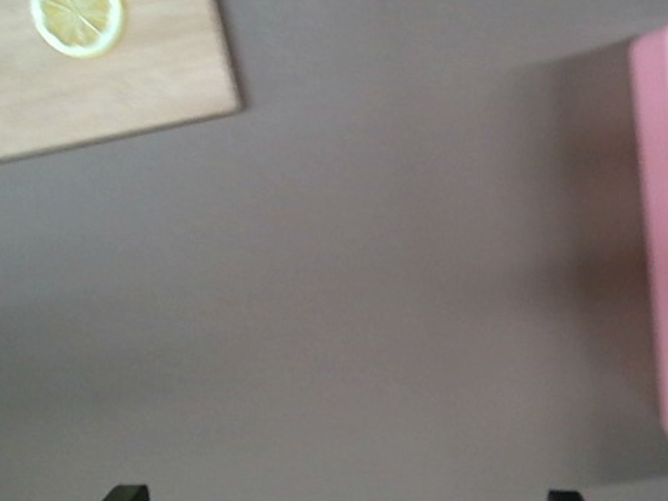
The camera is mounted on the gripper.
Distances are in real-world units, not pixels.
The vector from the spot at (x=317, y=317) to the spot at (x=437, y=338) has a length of 4 inches.
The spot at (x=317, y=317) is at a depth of 20 inches.
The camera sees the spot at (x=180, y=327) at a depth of 21 inches.
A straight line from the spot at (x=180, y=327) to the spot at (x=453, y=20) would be 12 inches long.
